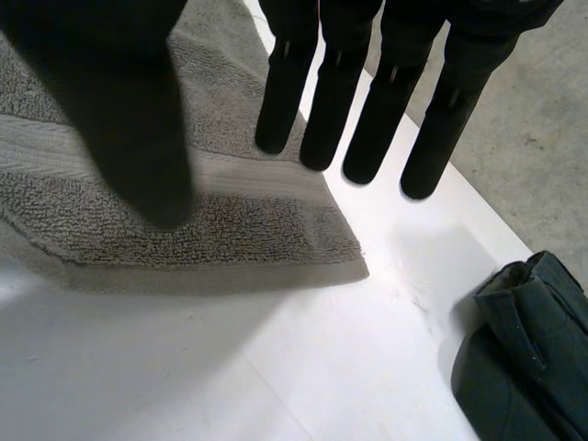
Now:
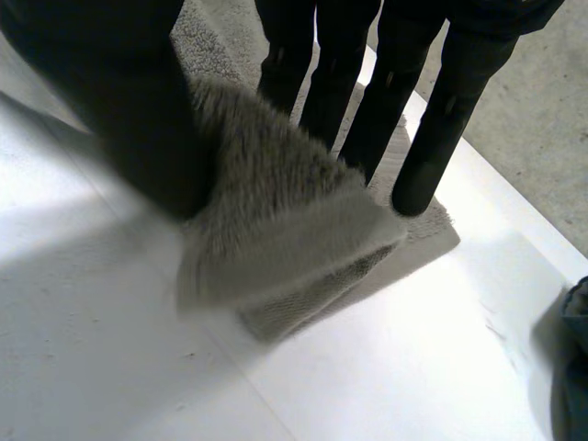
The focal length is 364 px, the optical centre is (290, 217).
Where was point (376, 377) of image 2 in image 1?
[317, 335]
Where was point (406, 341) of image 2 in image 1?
[344, 311]
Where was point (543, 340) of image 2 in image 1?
[462, 313]
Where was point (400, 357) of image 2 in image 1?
[337, 323]
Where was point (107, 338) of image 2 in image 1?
[135, 305]
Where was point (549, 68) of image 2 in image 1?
[501, 79]
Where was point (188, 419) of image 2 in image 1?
[188, 355]
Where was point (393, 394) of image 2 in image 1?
[329, 347]
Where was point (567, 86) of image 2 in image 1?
[515, 96]
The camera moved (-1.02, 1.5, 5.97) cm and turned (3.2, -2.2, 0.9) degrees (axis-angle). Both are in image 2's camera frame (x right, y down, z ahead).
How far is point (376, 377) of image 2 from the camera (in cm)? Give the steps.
Match in image 1: (317, 335)
Lens distortion: small
Without the rotation = (317, 335) rotated by (-3.2, 2.2, -0.9) degrees = (334, 358)
Shift in x = 334 - 376 = -42 px
Pixels from centre = 334 - 290 = 44 px
Depth = (focal length * move right - pixels from centre * move ahead) / shift = (364 * (-1.02) - 44 * 5.97) / (-42) = (-371.28 - 262.68) / (-42) = -633.96 / (-42) = 15.1 cm
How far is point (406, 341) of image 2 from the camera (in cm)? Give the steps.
Match in image 1: (344, 311)
Lens distortion: small
Without the rotation = (344, 311) rotated by (-3.2, 2.2, -0.9) degrees = (361, 333)
Shift in x = 361 - 406 = -45 px
Pixels from centre = 361 - 290 = 71 px
Depth = (focal length * move right - pixels from centre * move ahead) / shift = (364 * (-1.02) - 71 * 5.97) / (-45) = (-371.28 - 423.87) / (-45) = -795.15 / (-45) = 17.7 cm
